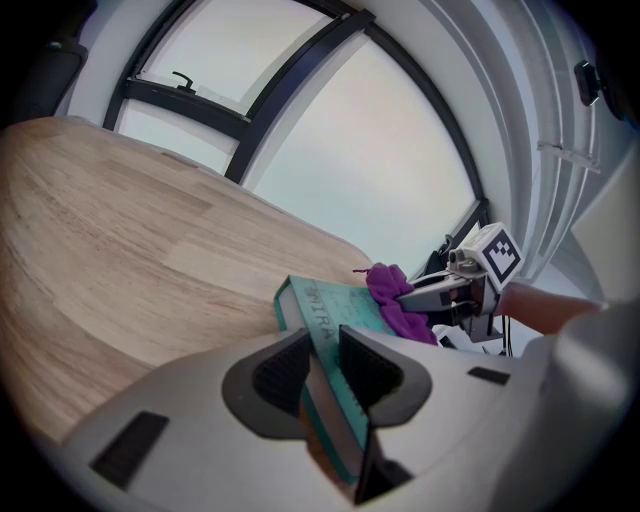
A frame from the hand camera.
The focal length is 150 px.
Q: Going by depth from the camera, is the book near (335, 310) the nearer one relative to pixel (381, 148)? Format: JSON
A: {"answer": true}
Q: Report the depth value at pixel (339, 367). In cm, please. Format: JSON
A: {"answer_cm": 10.4}
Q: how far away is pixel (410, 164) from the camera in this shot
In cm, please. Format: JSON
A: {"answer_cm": 71.4}
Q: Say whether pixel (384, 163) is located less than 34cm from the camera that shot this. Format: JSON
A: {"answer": false}
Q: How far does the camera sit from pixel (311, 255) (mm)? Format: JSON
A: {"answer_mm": 287}
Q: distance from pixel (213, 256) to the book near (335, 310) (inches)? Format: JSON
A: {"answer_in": 5.5}
